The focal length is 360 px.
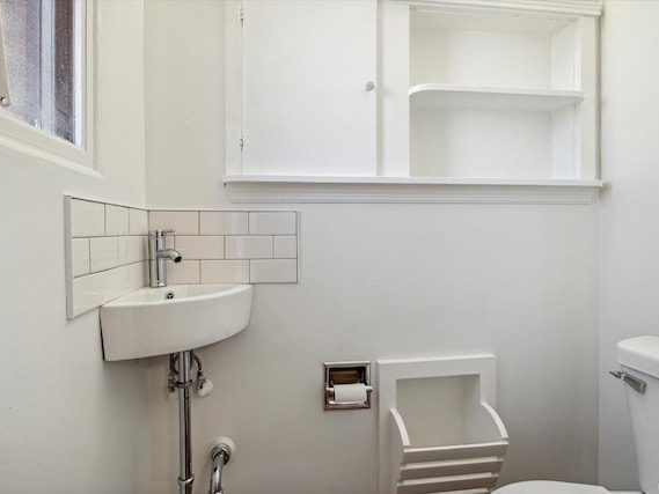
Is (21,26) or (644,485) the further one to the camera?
(644,485)

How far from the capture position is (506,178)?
1365 millimetres

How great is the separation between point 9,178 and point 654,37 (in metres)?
1.84

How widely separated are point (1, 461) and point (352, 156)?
3.81 feet

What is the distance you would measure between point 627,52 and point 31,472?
2070 millimetres

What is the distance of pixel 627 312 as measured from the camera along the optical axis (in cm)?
134

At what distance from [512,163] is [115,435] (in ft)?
5.51

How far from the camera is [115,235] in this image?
928mm

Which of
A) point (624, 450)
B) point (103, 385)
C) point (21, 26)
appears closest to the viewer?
point (21, 26)

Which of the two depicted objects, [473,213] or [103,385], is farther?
[473,213]

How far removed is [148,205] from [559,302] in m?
1.58

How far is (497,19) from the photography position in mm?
1413

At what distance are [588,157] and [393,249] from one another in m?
0.86

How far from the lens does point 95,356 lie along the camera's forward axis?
82 cm

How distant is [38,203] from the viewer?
62cm

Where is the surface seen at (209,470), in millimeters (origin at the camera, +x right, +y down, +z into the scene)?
(-418, 773, 1212)

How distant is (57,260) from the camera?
0.68 metres

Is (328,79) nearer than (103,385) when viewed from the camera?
No

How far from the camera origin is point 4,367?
0.53m

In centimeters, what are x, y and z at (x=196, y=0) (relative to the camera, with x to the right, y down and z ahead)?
(-46, -85, 120)

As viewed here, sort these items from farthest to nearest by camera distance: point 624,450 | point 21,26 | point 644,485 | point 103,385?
1. point 624,450
2. point 644,485
3. point 103,385
4. point 21,26

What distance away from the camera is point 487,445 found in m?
1.17

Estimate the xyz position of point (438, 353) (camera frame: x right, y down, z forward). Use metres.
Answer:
(0.41, 0.40, 1.35)
